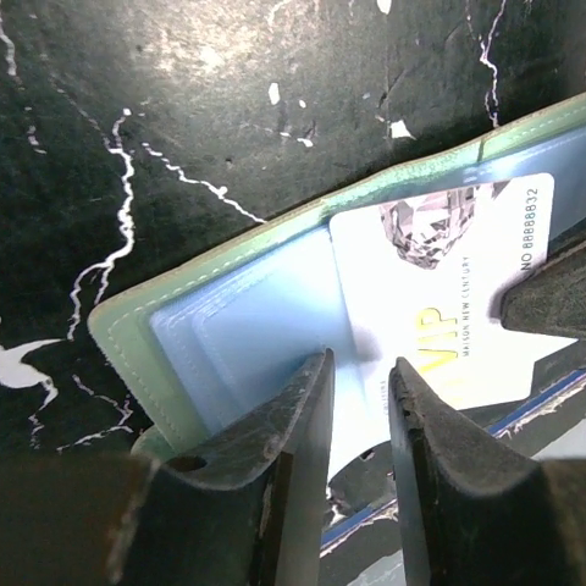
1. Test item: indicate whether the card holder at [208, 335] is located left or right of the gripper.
Left
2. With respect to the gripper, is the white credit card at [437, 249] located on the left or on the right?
Right
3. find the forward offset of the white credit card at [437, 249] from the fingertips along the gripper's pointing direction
Approximately 0.7 inches
